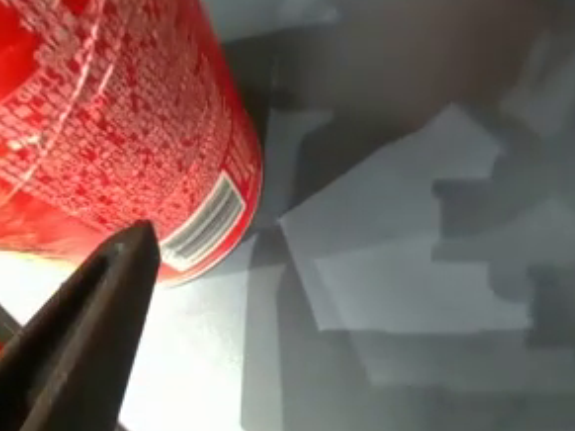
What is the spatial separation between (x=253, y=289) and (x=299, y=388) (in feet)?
0.106

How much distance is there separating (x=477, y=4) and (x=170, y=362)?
0.150m

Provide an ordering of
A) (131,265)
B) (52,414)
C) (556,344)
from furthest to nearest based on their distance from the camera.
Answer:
(556,344)
(131,265)
(52,414)

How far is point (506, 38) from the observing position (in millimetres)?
211

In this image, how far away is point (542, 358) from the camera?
0.185 m

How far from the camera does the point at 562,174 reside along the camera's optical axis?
19.9cm

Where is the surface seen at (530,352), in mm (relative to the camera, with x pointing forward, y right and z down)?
(185, 73, 41)

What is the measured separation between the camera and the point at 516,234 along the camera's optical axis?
7.67 inches

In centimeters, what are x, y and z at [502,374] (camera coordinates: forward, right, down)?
(18.4, 6.4, 4.7)

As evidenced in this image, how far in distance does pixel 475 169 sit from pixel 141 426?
0.126 m

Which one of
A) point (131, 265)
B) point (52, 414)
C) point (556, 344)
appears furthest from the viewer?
point (556, 344)

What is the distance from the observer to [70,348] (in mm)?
89

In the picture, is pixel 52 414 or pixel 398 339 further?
pixel 398 339

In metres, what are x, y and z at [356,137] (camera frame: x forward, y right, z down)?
(0.206, 0.022, -0.024)

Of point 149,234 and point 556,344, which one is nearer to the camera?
point 149,234

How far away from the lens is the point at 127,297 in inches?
4.25

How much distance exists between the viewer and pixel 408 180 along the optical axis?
201 mm

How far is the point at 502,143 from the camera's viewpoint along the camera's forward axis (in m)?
0.202

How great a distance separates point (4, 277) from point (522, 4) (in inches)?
7.31

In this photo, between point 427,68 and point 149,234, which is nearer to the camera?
point 149,234

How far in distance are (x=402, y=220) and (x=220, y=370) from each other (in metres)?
0.071

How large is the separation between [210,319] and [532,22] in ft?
0.464

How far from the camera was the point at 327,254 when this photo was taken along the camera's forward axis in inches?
7.76
